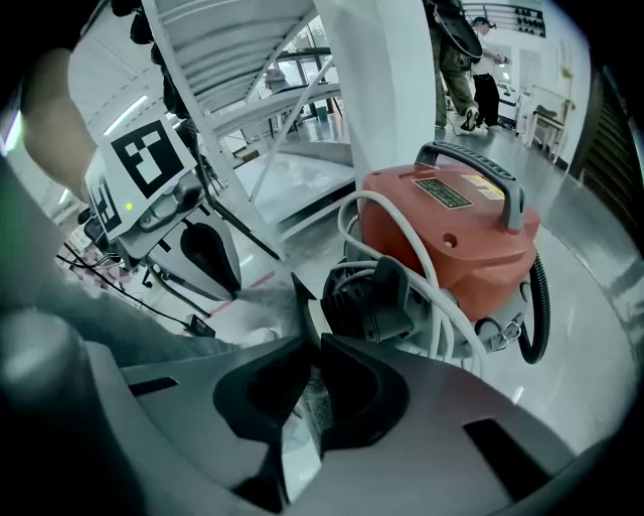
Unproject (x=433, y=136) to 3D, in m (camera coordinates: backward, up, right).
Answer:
(-0.387, 0.445, 0.410)

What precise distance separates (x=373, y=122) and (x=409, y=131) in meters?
0.108

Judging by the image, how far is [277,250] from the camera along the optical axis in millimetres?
679

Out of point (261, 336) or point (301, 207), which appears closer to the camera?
point (261, 336)

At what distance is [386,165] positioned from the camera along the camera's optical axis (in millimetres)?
423

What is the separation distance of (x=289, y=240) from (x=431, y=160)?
70.8cm

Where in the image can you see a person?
(454, 78)

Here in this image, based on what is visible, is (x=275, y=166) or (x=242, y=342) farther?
(x=275, y=166)

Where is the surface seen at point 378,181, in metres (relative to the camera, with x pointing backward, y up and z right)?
(-0.157, 0.088, 0.067)

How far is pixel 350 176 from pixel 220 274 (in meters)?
0.724

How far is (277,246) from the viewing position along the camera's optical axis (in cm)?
66.4

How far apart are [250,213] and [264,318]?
0.412 meters

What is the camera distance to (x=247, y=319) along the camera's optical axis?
58.0 centimetres

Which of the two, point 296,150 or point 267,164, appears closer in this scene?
point 267,164

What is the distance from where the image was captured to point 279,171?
99.8cm

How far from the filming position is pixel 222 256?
0.164 meters

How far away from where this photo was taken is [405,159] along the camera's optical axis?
397 mm

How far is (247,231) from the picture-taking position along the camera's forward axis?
626mm
